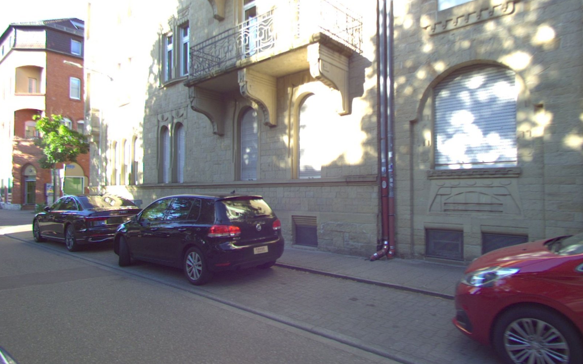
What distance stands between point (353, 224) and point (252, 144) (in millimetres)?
4159

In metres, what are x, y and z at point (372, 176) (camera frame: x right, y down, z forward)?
(1.69, -0.10, 7.60)

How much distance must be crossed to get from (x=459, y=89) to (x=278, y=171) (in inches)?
181

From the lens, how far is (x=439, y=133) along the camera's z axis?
7362 millimetres

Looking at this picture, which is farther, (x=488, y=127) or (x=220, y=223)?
(x=488, y=127)

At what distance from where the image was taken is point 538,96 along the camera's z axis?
5.94m

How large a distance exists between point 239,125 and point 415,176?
5.53m

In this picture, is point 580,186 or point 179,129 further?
point 179,129

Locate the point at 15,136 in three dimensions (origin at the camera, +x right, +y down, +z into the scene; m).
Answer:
(-22.90, -3.65, 30.64)

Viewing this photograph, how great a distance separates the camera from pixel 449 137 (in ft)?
23.7

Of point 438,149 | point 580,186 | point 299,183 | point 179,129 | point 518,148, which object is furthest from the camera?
point 179,129

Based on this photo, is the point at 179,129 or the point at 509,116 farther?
the point at 179,129

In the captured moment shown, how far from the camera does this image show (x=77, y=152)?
87.8 feet

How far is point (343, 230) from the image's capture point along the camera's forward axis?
807cm

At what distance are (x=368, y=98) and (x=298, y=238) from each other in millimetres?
3691

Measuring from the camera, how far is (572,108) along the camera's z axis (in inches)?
224

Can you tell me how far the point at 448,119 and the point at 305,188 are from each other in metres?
3.52

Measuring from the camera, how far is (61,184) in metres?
26.1

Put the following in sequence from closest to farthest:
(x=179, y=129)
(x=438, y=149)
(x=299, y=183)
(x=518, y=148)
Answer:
(x=518, y=148) < (x=438, y=149) < (x=299, y=183) < (x=179, y=129)

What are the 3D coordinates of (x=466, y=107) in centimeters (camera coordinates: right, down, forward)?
(340, -140, 703)

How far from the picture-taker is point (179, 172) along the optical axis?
43.2 feet

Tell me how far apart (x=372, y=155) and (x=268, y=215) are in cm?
272

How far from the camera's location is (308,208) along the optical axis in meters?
8.85
